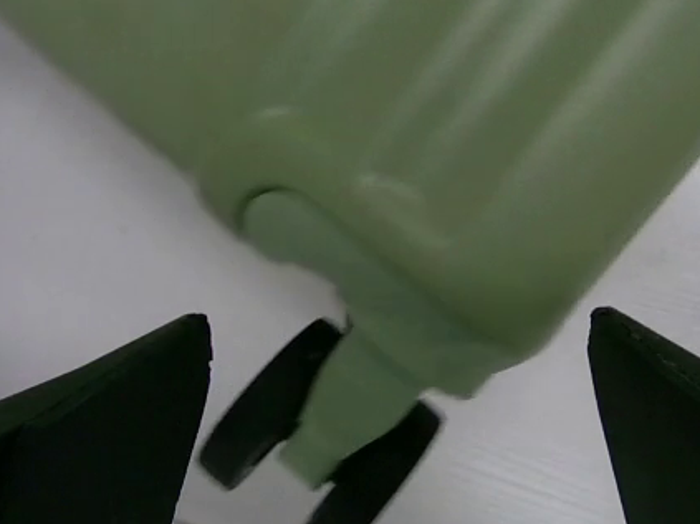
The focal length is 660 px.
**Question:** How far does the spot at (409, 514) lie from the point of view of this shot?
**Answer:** about 388 mm

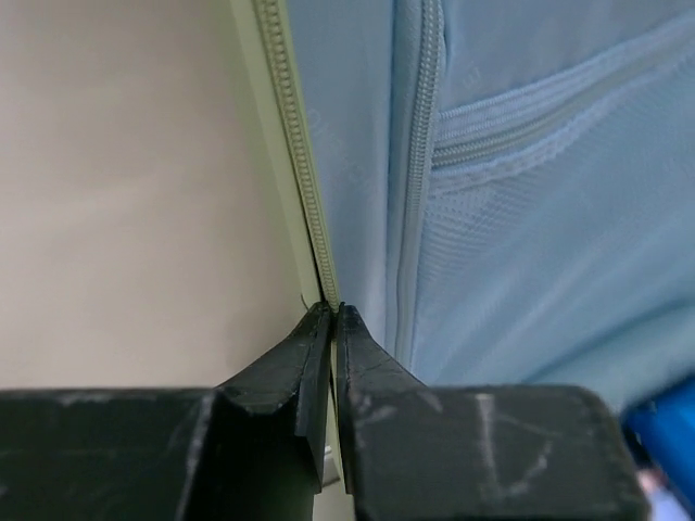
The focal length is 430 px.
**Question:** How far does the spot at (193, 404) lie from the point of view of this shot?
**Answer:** about 36 mm

